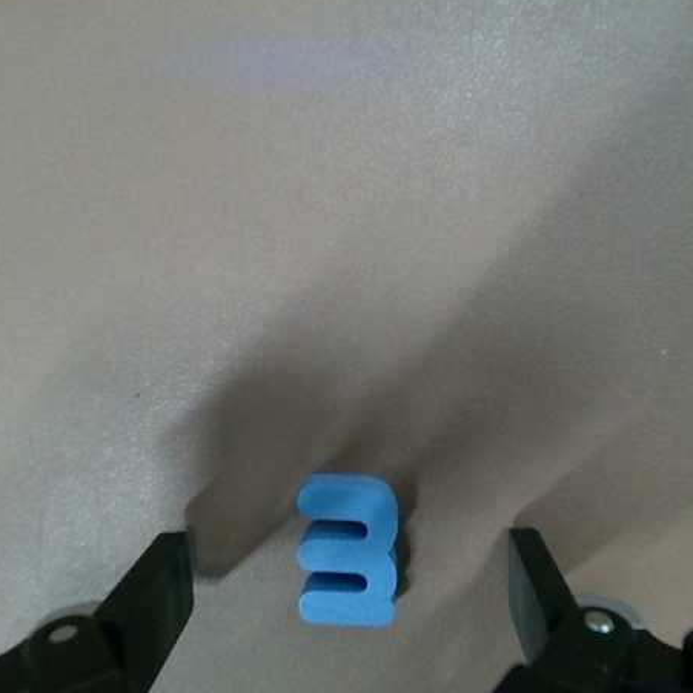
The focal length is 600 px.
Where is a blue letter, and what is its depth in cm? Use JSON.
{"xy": [349, 550], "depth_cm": 14.2}
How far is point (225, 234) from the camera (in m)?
0.140
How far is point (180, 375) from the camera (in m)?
0.146
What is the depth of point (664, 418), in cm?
14.2
